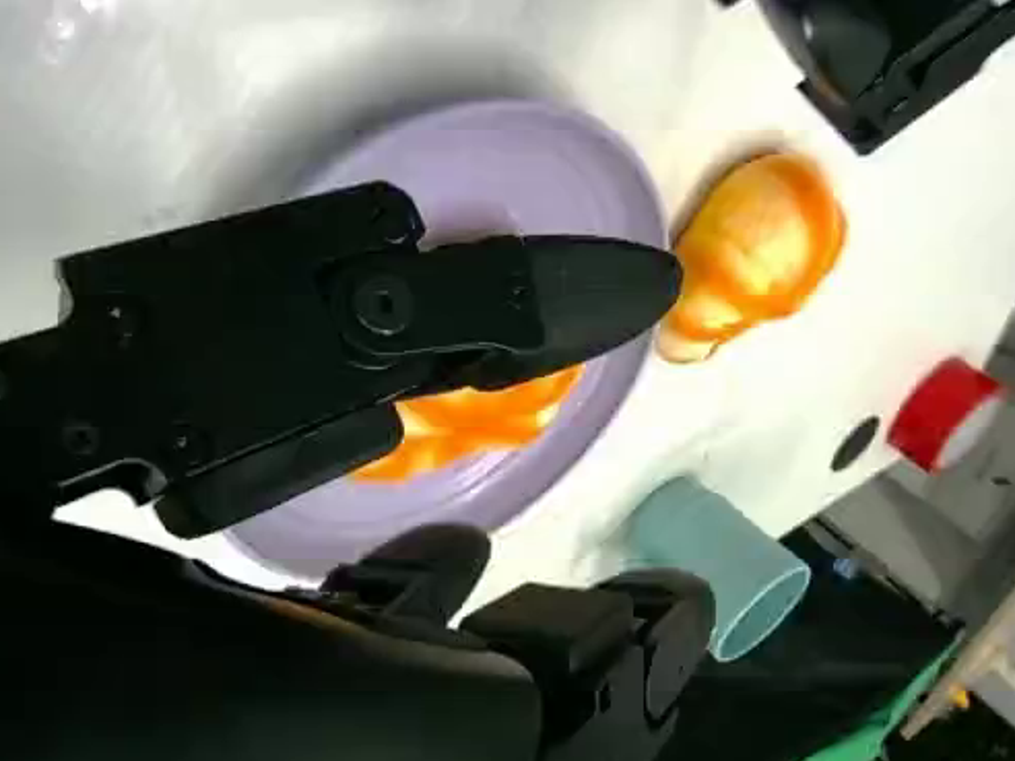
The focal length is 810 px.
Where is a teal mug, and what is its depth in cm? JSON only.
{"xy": [718, 566], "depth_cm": 46.5}
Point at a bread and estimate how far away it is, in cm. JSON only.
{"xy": [475, 417], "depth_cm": 30.1}
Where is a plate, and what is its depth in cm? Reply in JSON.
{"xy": [514, 172], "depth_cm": 26.7}
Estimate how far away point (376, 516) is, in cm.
32.8
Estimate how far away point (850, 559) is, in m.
1.128
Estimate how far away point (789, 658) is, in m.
0.997
